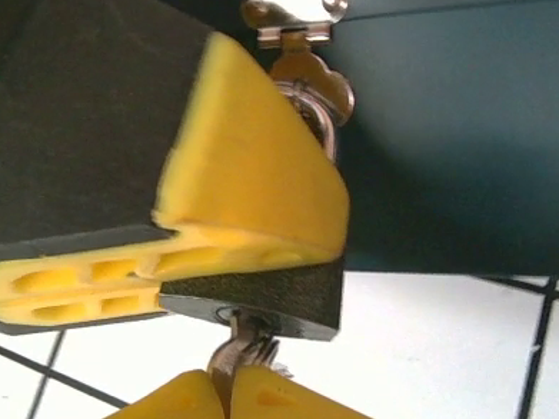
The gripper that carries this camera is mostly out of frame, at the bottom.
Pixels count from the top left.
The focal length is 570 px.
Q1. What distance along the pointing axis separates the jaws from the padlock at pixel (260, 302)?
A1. It's 0.8 centimetres.

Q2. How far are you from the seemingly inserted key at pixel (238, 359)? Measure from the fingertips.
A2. Something like 0.7 centimetres.

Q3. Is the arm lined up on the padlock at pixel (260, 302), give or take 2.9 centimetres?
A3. yes

